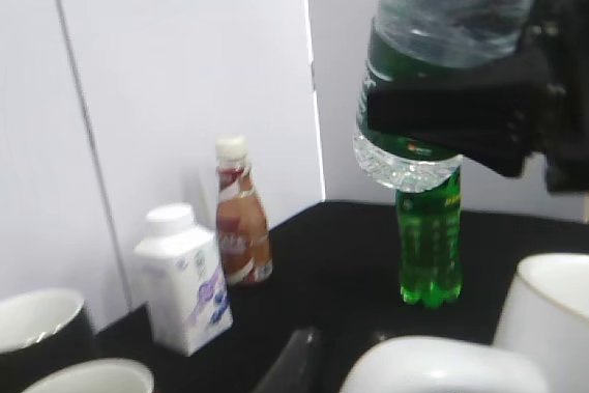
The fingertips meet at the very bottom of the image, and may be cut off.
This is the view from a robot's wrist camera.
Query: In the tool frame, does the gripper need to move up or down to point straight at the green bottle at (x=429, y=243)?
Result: down
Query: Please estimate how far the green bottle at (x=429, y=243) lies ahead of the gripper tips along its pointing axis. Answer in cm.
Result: 34.4 cm
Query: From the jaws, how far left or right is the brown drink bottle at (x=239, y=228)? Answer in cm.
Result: left: 10.4 cm
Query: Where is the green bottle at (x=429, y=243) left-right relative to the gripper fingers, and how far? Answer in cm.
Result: right: 8.7 cm
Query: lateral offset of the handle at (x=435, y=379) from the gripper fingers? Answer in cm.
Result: right: 1.3 cm
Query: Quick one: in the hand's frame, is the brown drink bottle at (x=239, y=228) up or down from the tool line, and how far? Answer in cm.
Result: down: 11.7 cm
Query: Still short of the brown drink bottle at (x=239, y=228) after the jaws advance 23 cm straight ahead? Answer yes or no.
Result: yes
